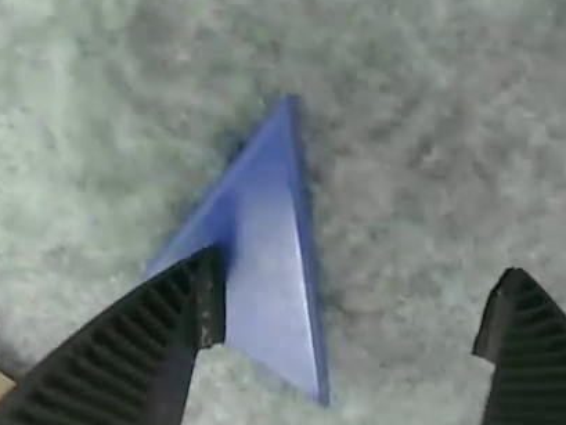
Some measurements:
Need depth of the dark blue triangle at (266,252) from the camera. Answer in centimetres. 12.8 centimetres
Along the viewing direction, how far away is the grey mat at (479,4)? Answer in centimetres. 10.6 centimetres
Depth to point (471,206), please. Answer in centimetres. 12.4 centimetres
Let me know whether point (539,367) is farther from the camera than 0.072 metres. Yes
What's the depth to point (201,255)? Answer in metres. 0.125 metres
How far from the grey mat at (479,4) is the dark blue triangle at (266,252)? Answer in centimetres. 6.1 centimetres
